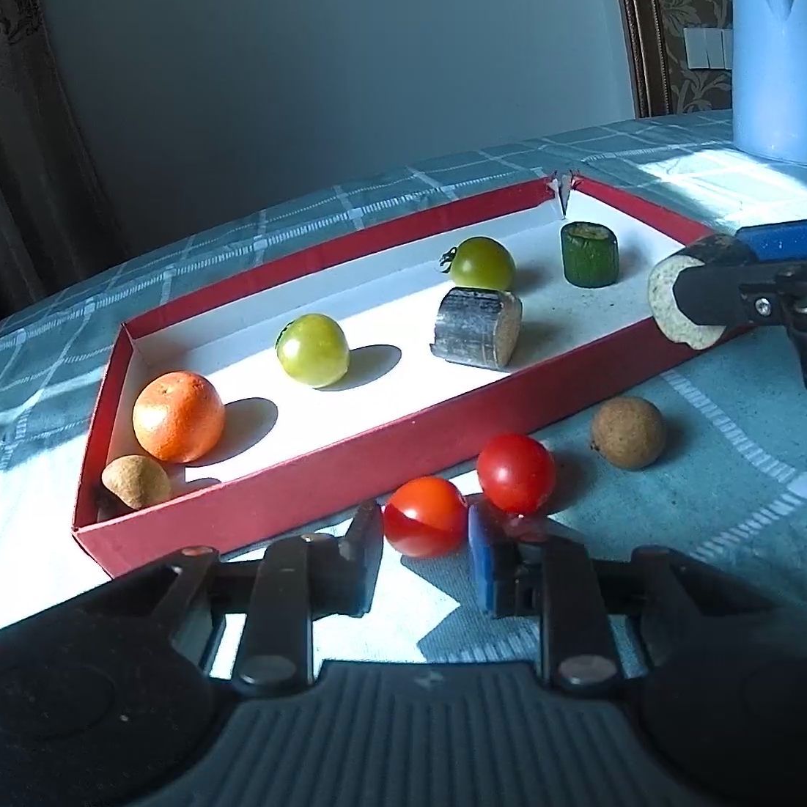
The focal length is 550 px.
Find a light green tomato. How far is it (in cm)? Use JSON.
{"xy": [312, 350], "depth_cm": 24.3}
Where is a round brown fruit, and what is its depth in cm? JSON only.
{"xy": [629, 431], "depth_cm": 17.6}
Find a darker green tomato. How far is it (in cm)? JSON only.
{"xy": [482, 262], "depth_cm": 28.6}
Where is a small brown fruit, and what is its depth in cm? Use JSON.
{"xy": [136, 481], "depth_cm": 18.9}
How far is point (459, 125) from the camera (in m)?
1.07
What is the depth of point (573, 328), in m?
0.27
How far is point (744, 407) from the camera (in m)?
0.19
